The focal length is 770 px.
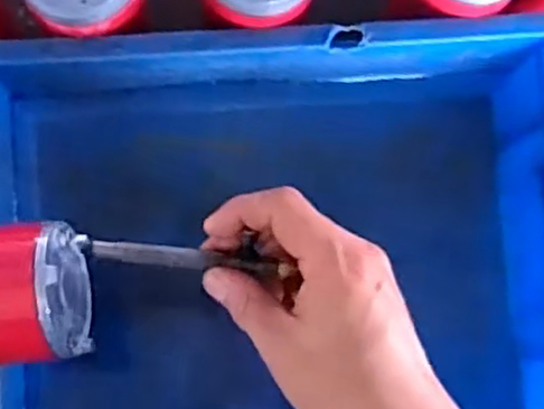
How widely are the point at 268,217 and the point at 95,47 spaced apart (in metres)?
0.20

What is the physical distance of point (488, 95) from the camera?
607mm

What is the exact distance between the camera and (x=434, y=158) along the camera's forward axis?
0.61 metres

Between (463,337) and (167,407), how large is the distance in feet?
0.81

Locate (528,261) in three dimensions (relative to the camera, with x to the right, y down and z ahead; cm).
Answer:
(19.4, 4.4, 57.7)

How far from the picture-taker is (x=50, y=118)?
570mm

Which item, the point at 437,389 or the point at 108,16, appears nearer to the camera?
the point at 437,389

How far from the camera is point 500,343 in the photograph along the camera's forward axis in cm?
60.6

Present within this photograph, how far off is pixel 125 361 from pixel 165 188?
5.46 inches

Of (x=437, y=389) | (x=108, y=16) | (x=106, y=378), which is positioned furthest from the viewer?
(x=106, y=378)

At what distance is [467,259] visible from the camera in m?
0.62

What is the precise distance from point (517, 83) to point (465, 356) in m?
0.22

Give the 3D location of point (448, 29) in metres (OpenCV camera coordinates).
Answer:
(0.117, -0.115, 0.521)

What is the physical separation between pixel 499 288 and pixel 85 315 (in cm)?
33.6

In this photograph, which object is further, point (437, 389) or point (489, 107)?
point (489, 107)

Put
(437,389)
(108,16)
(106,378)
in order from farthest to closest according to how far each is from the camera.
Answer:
(106,378) → (108,16) → (437,389)

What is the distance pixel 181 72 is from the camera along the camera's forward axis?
52.7cm

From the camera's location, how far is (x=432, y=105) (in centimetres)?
60.2

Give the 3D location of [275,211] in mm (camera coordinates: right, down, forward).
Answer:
(2, 4, 378)

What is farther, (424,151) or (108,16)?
(424,151)

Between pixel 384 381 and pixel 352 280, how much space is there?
5.0 cm

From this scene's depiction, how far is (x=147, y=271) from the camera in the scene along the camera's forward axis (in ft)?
1.98

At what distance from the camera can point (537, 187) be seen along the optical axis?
0.55m
